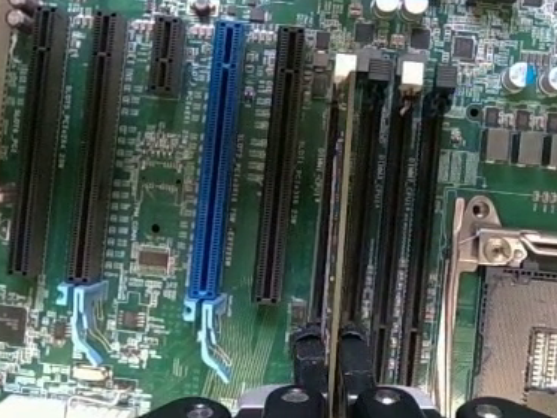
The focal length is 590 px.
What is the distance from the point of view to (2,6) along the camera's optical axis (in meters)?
0.190

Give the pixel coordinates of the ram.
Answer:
(338,223)

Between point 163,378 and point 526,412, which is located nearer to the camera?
point 526,412

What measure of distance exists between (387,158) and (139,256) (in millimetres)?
89

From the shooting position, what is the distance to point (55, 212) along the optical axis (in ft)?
0.655

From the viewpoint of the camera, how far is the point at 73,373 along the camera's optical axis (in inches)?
7.87

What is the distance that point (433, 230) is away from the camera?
19.5cm

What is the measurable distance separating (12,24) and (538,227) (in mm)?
185

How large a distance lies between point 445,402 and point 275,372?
2.21 inches

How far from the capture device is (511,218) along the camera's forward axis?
0.638 ft

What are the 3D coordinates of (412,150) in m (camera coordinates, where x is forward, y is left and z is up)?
(0.194, -0.045, 0.020)

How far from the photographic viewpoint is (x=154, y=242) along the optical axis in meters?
0.200

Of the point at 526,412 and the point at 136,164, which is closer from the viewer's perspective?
the point at 526,412

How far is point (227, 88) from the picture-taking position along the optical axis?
188mm

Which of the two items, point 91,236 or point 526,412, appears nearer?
point 526,412

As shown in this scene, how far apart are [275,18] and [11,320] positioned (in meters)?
0.136

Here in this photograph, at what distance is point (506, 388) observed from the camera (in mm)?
193

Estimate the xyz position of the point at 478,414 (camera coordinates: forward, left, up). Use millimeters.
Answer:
(106, -36, -37)
